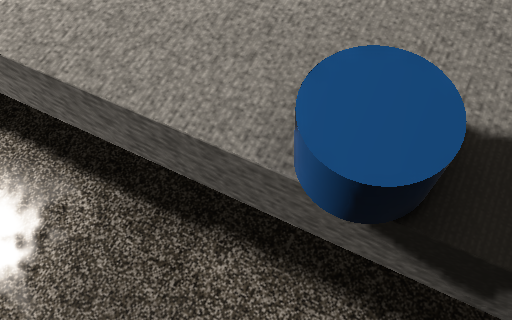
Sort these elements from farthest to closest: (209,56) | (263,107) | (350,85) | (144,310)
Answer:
(144,310) > (209,56) > (263,107) > (350,85)

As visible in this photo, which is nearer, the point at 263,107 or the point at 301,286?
the point at 263,107

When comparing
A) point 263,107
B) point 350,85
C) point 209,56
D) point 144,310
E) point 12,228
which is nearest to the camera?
point 350,85

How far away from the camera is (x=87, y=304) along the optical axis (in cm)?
102.0

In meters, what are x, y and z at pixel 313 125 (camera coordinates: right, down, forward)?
(0.034, -0.020, 0.269)

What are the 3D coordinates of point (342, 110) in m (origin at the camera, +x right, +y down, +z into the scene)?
(0.052, -0.030, 0.273)

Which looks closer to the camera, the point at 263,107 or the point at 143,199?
the point at 263,107

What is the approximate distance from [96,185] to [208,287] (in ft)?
1.297

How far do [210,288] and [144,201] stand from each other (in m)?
0.276

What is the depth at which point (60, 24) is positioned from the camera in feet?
1.321

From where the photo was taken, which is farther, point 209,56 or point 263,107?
point 209,56

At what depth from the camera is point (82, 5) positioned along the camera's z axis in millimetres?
412

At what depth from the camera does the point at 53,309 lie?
1019 millimetres

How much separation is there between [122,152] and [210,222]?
313 mm

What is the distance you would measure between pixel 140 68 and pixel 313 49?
144 millimetres

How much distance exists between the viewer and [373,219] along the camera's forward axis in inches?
11.65

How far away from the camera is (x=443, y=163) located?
253mm

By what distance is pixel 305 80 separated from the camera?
0.284 m

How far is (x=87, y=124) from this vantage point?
44.3 centimetres

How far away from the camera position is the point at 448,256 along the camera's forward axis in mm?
309

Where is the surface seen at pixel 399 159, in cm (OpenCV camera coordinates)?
(8.1, 0.0, 25.6)

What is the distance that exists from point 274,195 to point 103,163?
3.001 ft

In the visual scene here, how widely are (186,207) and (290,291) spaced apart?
1.053 ft
